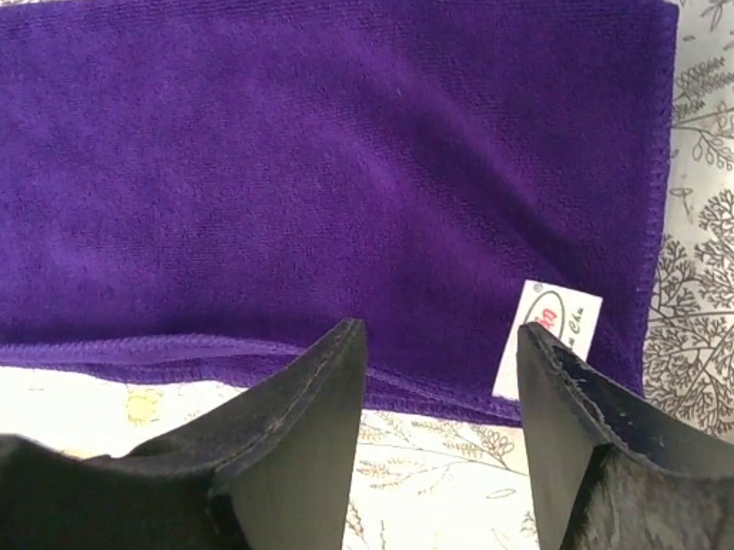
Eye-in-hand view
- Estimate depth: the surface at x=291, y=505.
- About 0.081 metres
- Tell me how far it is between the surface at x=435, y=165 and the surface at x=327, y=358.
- About 0.099 metres
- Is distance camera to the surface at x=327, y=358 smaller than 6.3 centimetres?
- No
